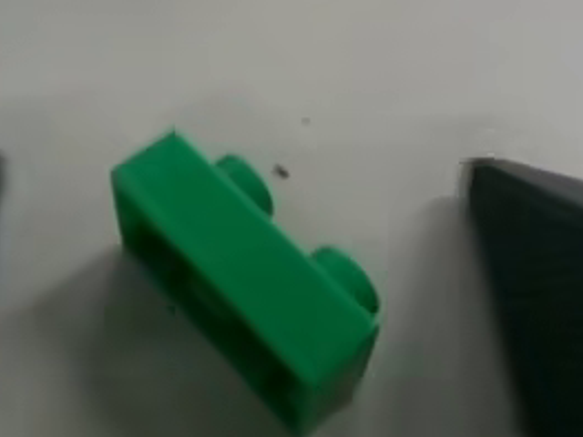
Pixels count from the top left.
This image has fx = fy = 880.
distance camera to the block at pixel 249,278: 4in.
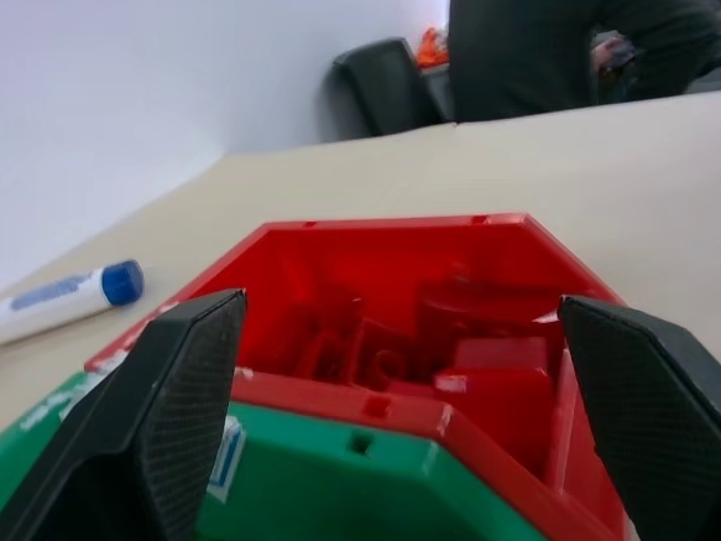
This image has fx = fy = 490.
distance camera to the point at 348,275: 10in.
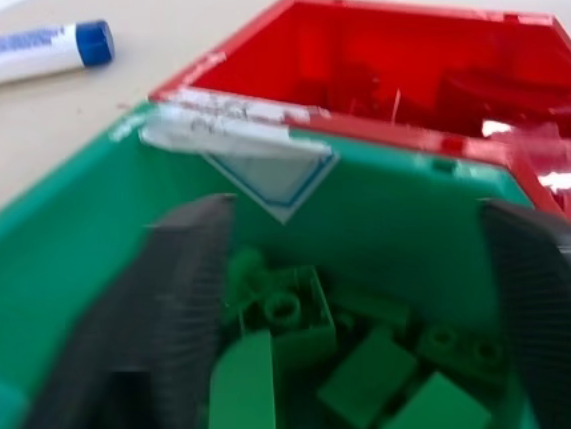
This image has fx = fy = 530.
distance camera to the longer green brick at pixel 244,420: 6in.
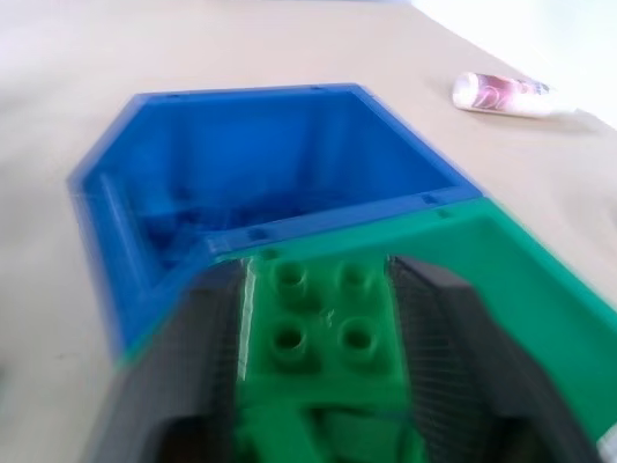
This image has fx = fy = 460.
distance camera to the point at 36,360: 8in.
